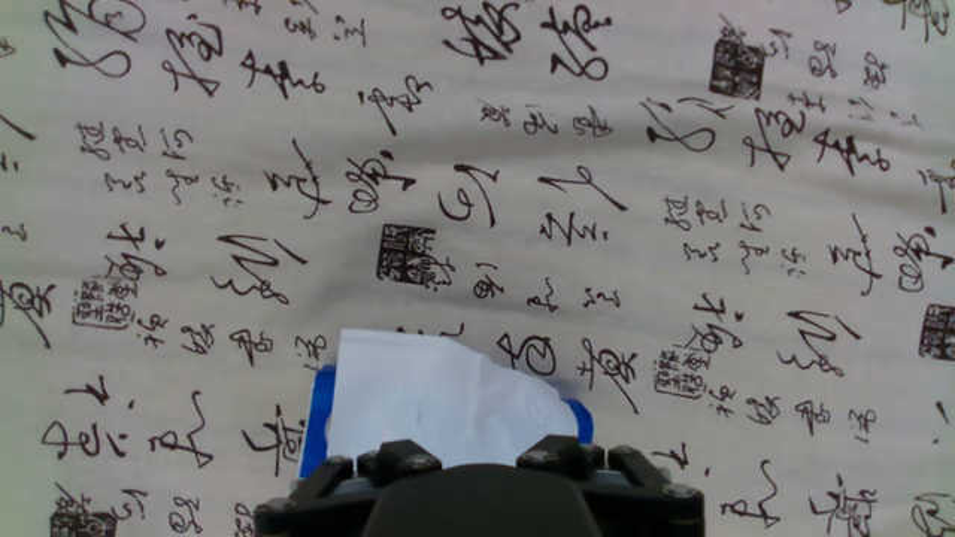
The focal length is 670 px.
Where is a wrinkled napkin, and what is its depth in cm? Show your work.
Location: (433, 403)
Endpoints: (334, 389), (574, 417)
Size in the image = √((574 − 334)² + (417 − 389)²) = 242 px
True size ≈ 11.6 cm
Distance from the camera = focal length × true size / size in the image = 670 × 11.6 / 242 = 32.1 cm
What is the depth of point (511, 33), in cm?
36.5
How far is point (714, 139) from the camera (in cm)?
37.2
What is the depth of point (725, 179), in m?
0.376
